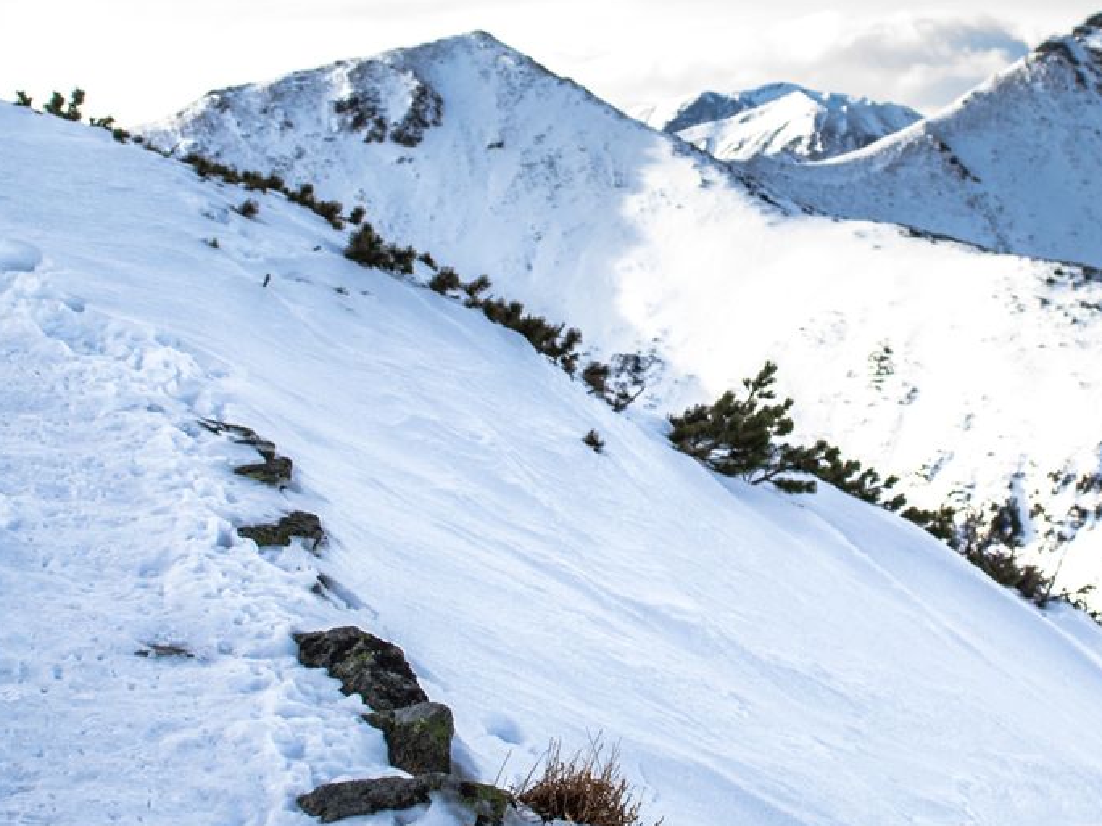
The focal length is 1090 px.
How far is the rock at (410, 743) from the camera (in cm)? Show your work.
Edge pixels: (366, 718), (453, 718)
Real span ≈ 32.7 cm
Span in the image = 453 − 366 = 87 px
Depth = focal length × real span ÷ span in the image = 1090 × 32.7 ÷ 87 = 409.7 cm
